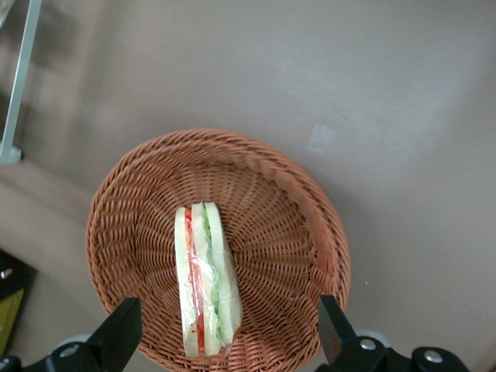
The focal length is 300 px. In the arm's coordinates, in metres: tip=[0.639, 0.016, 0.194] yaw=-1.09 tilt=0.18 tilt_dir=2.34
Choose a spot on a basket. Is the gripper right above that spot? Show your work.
Basket: at (311, 232)
Going straight down, the gripper lands at: (267, 201)
Gap right in the image ≈ 0.049 m
Gap up in the image ≈ -0.035 m
Image right, in the arm's axes = (cos(yaw), sin(yaw)) = (cos(-1.09), sin(-1.09)) = (0.462, -0.887)
Image up, in the arm's axes = (-sin(yaw), cos(yaw)) = (0.887, 0.462)
Move = gap right × image right + gap up × image up = 0.049 × (0.462, -0.887) + (-0.035) × (0.887, 0.462) = (-0.008, -0.060) m
New position = tip + move = (0.639, 0.016) + (-0.008, -0.060) = (0.631, -0.044) m
Length of the move = √((-0.008)² + (-0.060)²) = 0.061 m
Lined up (within 0.02 m)? 0.061 ≥ 0.02, so no
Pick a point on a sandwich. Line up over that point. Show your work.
Sandwich: at (204, 279)
Going straight down, the gripper lands at: (267, 201)
Gap right in the image ≈ -0.051 m
Gap up in the image ≈ -0.059 m
Image right, in the arm's axes = (cos(yaw), sin(yaw)) = (cos(-1.09), sin(-1.09)) = (0.462, -0.887)
Image up, in the arm's axes = (-sin(yaw), cos(yaw)) = (0.887, 0.462)
Move = gap right × image right + gap up × image up = -0.051 × (0.462, -0.887) + (-0.059) × (0.887, 0.462) = (-0.076, 0.018) m
New position = tip + move = (0.639, 0.016) + (-0.076, 0.018) = (0.563, 0.034) m
Length of the move = √((-0.076)² + 0.018²) = 0.078 m
Already lined up (within 0.02 m)? 0.078 ≥ 0.02, so no
